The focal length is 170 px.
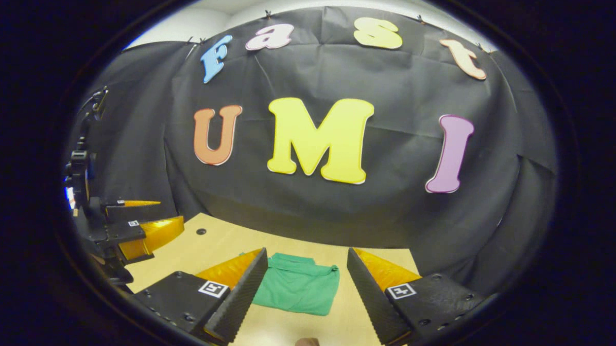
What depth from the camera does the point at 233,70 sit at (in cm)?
54.3

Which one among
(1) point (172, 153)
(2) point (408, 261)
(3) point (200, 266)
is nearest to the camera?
(3) point (200, 266)

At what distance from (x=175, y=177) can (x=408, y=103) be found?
119.9 centimetres

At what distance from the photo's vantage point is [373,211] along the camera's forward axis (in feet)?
1.801

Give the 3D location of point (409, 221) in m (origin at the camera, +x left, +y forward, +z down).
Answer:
(-0.397, 0.529, 0.210)

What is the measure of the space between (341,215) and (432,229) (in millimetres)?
412

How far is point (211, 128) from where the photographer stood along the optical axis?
24.72 inches

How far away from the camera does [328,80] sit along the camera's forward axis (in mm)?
482

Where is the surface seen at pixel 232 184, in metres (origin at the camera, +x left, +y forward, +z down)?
(0.326, 0.659, 0.053)

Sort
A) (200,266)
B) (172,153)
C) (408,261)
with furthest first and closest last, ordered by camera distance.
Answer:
1. (172,153)
2. (408,261)
3. (200,266)

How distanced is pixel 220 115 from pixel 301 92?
0.369 metres

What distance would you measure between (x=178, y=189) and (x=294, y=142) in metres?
0.798

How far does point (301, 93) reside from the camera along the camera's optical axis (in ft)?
1.690

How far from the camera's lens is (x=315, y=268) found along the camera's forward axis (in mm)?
514

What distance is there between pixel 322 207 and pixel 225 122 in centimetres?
55.6

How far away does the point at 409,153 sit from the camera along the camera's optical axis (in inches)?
18.09

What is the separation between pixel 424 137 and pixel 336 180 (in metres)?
0.350

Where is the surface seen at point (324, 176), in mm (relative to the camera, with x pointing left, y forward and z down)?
(-55, 558, 12)

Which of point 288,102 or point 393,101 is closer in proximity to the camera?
point 393,101

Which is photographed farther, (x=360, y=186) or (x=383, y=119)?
(x=360, y=186)

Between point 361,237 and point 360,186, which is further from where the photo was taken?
point 361,237

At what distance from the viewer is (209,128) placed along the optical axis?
2.067 ft

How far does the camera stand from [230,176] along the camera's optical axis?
65.1 centimetres
